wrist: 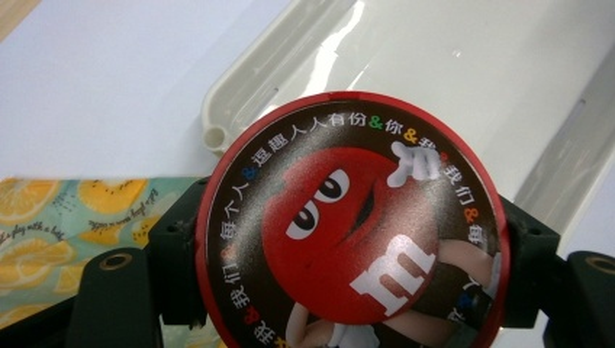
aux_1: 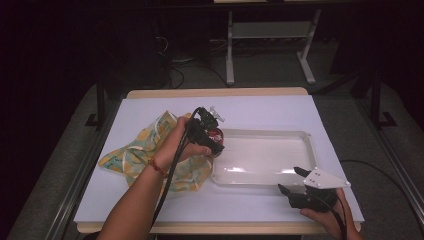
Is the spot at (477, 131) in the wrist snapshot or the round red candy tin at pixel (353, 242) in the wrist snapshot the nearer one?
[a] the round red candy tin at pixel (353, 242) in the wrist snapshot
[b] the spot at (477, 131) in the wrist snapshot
[a]
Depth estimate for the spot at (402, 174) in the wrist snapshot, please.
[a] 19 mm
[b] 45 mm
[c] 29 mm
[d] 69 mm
[d]
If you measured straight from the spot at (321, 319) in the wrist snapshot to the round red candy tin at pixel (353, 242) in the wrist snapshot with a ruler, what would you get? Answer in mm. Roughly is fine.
18 mm
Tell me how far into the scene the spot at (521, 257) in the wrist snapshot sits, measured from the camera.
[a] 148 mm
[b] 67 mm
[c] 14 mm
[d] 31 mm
[b]
